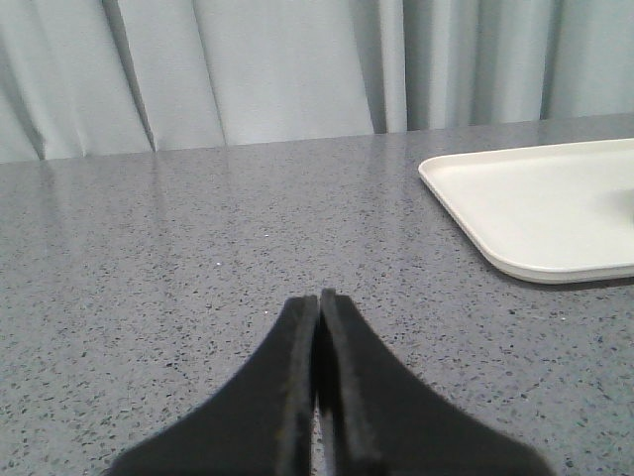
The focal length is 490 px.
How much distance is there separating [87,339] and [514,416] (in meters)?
0.209

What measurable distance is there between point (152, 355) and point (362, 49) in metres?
0.430

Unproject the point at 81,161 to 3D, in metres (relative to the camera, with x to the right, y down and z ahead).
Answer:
(-0.276, -0.067, 0.576)

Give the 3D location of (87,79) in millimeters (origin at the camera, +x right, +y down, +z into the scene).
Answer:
(-255, -153, 545)

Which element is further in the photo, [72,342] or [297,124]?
[297,124]

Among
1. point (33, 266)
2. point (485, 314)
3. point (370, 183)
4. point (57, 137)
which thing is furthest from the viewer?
point (57, 137)

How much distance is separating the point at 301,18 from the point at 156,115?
200 mm

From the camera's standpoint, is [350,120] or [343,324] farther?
[350,120]

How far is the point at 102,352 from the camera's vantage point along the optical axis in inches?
9.76

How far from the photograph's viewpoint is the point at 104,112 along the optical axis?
22.25 inches

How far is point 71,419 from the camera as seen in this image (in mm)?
208

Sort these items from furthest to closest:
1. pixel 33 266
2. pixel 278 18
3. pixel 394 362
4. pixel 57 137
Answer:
pixel 57 137, pixel 278 18, pixel 33 266, pixel 394 362

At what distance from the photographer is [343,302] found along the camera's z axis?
0.351 ft

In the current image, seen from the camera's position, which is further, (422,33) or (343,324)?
(422,33)

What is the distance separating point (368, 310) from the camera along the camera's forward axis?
26.6 centimetres

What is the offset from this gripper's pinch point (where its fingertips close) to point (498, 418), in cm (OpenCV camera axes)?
(7.2, 4.6, 7.8)

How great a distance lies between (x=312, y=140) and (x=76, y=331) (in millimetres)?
386

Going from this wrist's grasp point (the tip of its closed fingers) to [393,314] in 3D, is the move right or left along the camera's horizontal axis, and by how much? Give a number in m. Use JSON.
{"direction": "right", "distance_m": 0.041}

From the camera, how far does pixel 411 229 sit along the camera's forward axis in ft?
1.159

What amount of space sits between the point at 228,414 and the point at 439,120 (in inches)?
22.91

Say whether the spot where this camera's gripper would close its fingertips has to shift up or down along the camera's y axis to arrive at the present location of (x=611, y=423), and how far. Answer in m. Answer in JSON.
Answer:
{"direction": "down", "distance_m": 0.046}

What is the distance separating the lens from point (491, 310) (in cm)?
25.9

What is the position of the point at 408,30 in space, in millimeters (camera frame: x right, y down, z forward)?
(103, -215, 562)

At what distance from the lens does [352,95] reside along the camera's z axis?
1.889 ft

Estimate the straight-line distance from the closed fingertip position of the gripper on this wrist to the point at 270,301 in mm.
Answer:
166

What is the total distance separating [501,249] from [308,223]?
14.0cm

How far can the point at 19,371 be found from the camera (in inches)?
9.39
